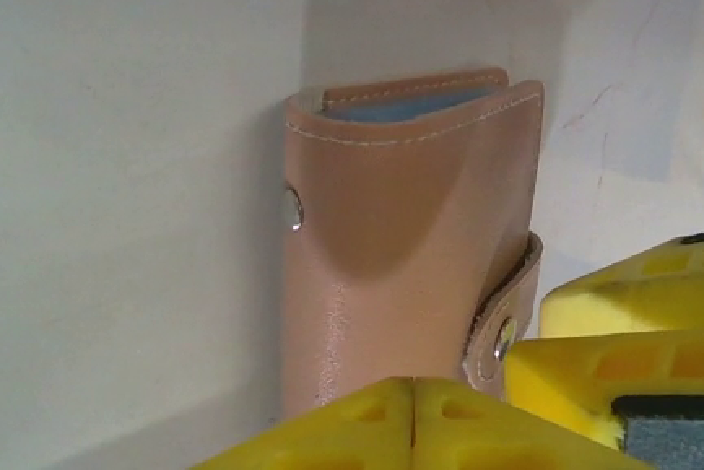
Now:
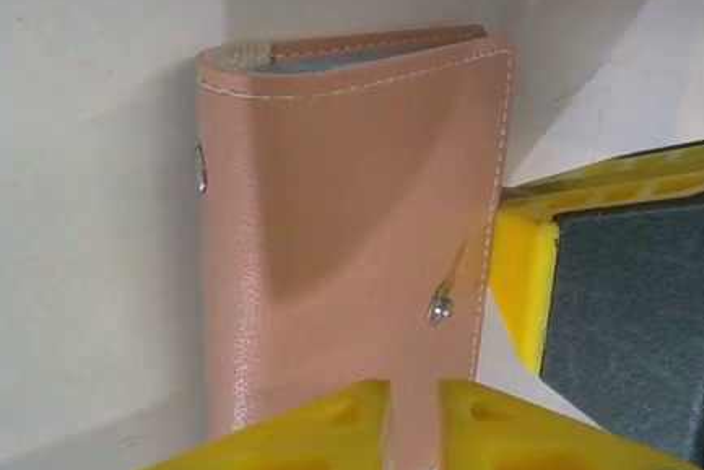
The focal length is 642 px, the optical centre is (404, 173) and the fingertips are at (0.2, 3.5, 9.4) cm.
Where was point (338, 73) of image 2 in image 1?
[411, 123]
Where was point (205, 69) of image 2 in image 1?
[293, 115]
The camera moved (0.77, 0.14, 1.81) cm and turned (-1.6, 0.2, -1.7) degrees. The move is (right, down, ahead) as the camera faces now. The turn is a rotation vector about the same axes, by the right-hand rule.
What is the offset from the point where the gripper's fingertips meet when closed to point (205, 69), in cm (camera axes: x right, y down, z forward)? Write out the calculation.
Match in image 1: (293, 115)
Lens distortion: small
With the camera's turn undone = (293, 115) rotated by (1.6, -0.2, 1.7) degrees = (292, 94)
Parallax in x = 292 - 205 = 87 px
Pixels from centre = 292 - 404 = -112 px
Depth = (focal length * move right - pixels from centre * move ahead) / parallax = (642 * 0.77 - (-112) * 1.81) / 87 = (494.34 - (-202.72)) / 87 = 697.06 / 87 = 8.0 cm
Right of the camera = (x - centre x) * depth / focal length = (205 - 404) * 8.0 / 642 = -2.5 cm
Down from the camera = (y - centre y) * depth / focal length = (69 - 173) * 8.0 / 642 = -1.3 cm
From the fingertips = (right, down, depth) - fingertips = (-2.5, -1.3, 8.0) - (0.2, 3.5, 9.4) = (-2.7, -4.8, -1.4) cm
Is that point where the fingertips would close? no
